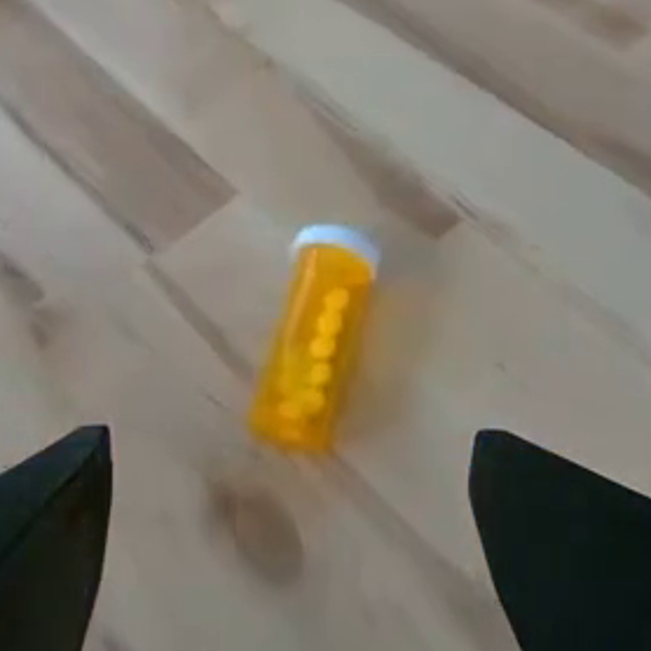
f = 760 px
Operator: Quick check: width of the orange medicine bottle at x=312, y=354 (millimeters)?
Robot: 24 millimeters.
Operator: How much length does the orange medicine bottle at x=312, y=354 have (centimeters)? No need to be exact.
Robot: 7 centimeters.
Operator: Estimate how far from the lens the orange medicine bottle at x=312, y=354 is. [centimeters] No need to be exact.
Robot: 22 centimeters.
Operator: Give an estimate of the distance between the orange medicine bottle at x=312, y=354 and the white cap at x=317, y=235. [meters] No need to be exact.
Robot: 0.04 meters.
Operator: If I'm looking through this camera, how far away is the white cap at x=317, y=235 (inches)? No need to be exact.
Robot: 9 inches.
